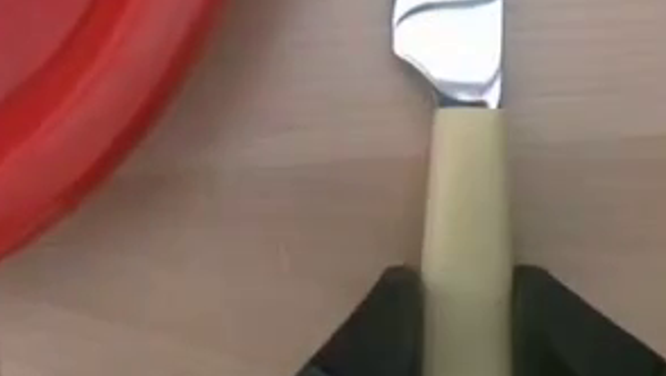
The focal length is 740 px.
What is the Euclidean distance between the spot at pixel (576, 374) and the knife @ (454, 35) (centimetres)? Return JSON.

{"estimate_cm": 4.6}

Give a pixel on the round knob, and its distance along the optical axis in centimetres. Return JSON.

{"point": null, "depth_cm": null}

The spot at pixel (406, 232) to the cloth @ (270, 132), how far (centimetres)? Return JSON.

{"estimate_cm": null}

